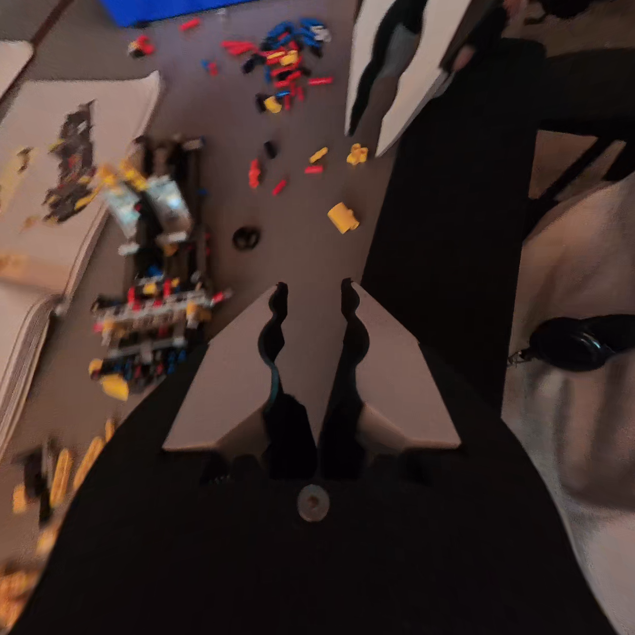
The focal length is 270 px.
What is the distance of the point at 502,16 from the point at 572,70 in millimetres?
138

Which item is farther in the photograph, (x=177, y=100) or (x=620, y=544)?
(x=177, y=100)

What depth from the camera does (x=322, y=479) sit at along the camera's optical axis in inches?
6.27

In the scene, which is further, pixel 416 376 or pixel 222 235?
pixel 222 235

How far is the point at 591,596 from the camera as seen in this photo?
0.04 meters

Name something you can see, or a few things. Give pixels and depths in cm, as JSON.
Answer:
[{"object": "lego model", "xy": [161, 268], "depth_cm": 21.3}, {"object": "yellow connector", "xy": [357, 154], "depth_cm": 22.8}]

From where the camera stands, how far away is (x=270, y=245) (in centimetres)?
22.5

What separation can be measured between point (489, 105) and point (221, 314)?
0.887 feet

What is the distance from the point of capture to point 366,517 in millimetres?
48

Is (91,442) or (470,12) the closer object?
(470,12)

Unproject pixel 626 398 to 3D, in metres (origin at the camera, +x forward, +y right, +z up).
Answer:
(0.137, 0.159, -0.041)

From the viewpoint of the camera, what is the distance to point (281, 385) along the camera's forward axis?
0.19 m

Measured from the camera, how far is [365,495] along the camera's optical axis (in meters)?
0.05

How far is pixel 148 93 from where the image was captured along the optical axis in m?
0.29

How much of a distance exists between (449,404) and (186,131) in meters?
0.34

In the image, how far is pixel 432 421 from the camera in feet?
0.23

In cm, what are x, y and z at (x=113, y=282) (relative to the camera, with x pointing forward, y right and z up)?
(23.5, -18.0, 3.1)

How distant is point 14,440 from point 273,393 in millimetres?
268
